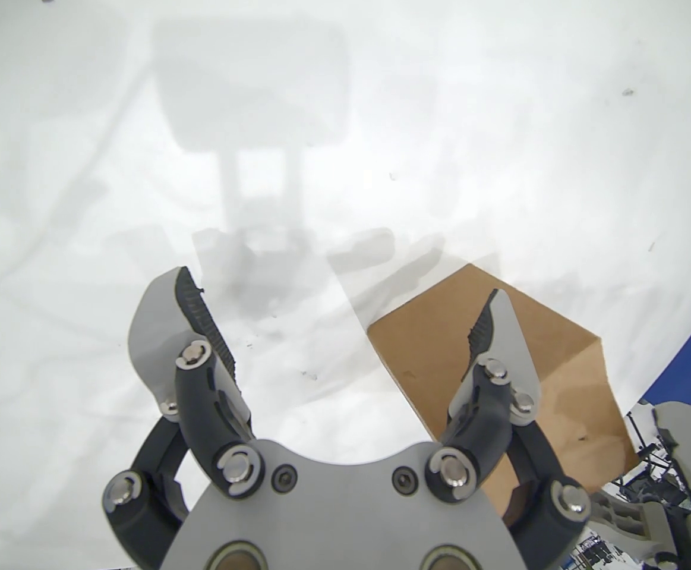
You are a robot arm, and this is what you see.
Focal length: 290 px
the carton at column 567, row 390 z-depth: 11.7 cm.
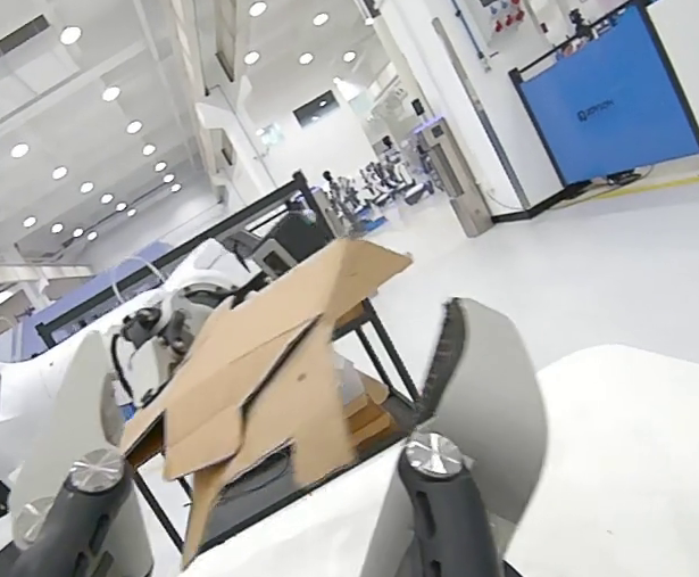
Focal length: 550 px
point column 580, row 419 z-depth: 54.4 cm.
